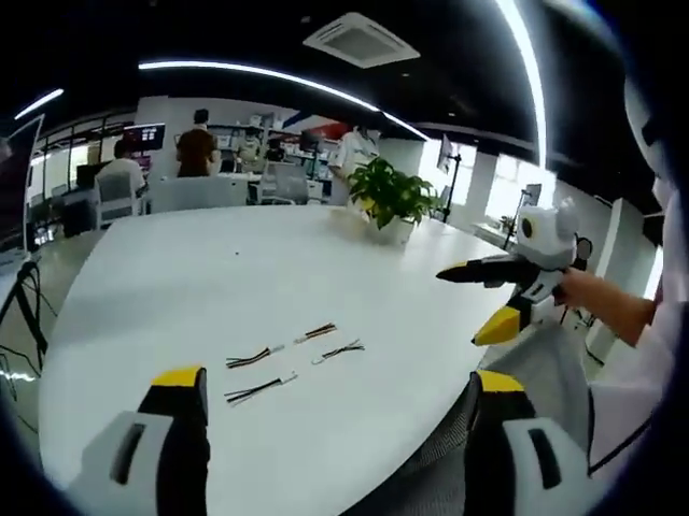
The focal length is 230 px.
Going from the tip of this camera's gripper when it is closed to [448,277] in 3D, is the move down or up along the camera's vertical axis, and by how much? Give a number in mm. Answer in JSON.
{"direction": "up", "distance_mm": 37}

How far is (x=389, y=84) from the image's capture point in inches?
124.99

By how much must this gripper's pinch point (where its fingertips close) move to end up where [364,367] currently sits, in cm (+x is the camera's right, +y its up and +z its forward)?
(3.3, -10.1, 19.0)

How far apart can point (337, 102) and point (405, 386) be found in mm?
5946

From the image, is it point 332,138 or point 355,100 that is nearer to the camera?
point 355,100

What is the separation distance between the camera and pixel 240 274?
0.48 meters

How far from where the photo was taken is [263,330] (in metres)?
0.34

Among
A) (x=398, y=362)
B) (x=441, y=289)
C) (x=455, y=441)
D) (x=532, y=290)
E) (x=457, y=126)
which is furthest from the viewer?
(x=457, y=126)

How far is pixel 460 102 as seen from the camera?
3.01 m

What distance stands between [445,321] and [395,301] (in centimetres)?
12.5

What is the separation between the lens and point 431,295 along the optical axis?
0.57 metres

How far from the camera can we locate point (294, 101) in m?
4.38

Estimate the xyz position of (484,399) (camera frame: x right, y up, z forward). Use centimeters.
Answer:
(5.8, -5.5, 6.8)

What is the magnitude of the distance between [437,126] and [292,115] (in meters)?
3.56

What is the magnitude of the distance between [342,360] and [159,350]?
28.2cm

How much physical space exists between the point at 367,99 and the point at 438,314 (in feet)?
17.18

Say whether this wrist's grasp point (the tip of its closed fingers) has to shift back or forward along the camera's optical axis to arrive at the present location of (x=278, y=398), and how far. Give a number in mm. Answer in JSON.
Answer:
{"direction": "forward", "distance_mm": 113}

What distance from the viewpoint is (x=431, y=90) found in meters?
2.98

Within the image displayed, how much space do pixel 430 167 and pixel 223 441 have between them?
20.278 ft

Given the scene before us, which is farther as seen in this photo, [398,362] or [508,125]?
[508,125]

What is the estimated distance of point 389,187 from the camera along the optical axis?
0.81 meters

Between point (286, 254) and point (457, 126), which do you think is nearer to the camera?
point (286, 254)

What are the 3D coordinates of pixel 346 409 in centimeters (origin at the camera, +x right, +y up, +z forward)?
(0.2, -17.8, 24.2)

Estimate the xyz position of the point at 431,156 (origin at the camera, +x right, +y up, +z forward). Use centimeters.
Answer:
(226.2, 284.6, 510.6)

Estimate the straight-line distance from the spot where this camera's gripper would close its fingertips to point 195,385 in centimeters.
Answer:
8.1

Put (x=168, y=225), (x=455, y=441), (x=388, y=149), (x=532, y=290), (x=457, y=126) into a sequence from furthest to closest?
(x=388, y=149) → (x=457, y=126) → (x=168, y=225) → (x=455, y=441) → (x=532, y=290)

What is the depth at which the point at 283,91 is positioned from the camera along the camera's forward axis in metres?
4.06
